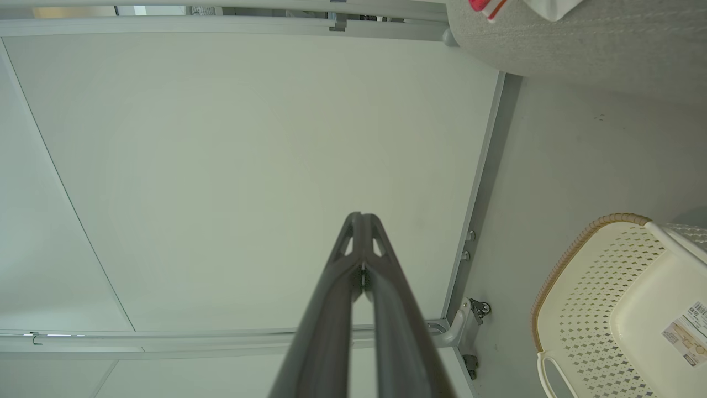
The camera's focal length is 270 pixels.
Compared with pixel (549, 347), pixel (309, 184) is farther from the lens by 13.1 inches.
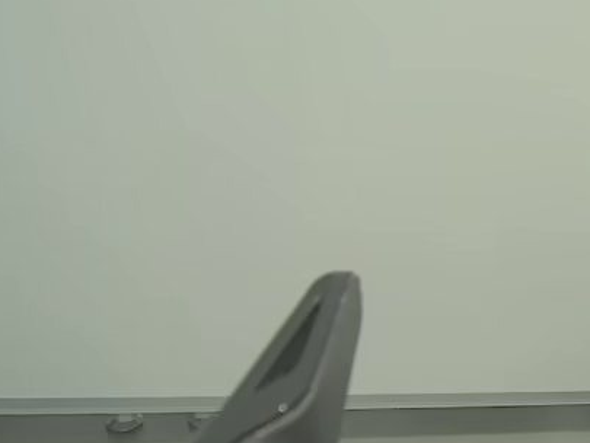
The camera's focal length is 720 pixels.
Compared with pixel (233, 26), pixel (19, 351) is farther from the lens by 5.0 inches.
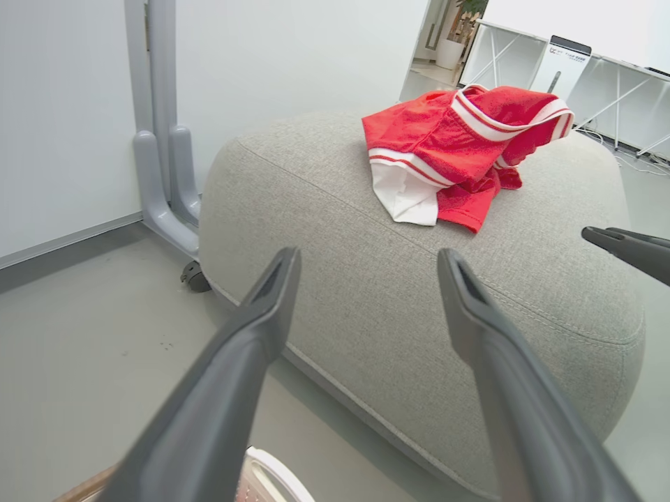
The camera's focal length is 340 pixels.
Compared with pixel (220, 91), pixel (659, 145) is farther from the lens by 69.9 inches.
